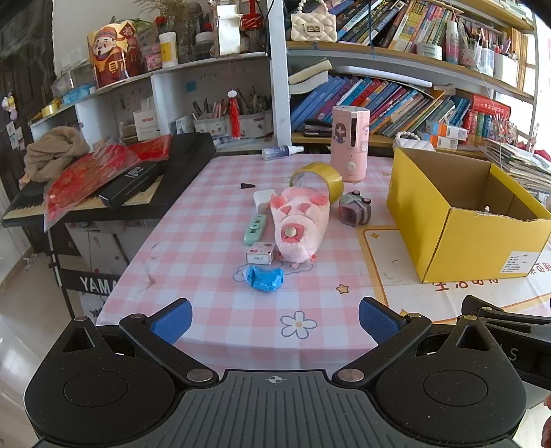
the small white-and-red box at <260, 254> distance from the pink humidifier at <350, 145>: 13 inches
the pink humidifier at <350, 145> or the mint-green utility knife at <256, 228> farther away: The pink humidifier
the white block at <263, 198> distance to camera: 18 inches
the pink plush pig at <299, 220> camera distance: 13 inches
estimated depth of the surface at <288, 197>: 15 inches
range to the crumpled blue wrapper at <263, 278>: 12 inches
